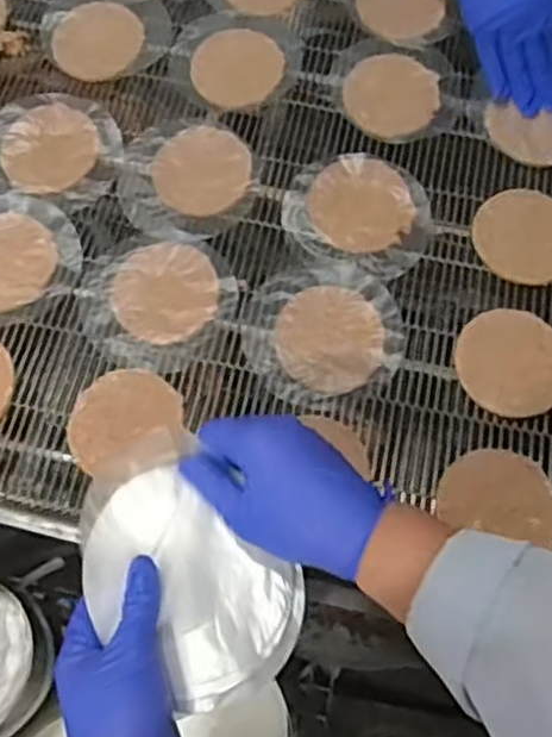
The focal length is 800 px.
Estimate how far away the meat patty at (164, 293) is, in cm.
63.7
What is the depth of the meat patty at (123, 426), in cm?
59.0
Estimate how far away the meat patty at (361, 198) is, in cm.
67.3
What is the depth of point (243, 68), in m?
0.73
